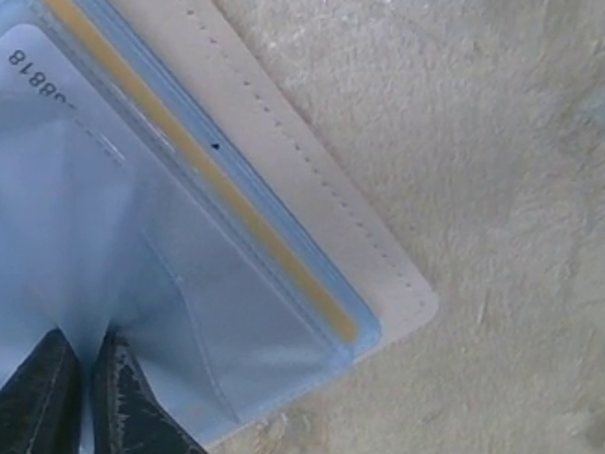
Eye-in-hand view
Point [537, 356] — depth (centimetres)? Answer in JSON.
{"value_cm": 18.1}
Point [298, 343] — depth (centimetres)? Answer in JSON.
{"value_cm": 16.0}
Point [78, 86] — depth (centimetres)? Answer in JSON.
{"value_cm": 12.4}
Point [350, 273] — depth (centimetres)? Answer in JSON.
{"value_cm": 15.9}
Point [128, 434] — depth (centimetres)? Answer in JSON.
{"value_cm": 9.3}
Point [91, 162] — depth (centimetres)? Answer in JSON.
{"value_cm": 12.9}
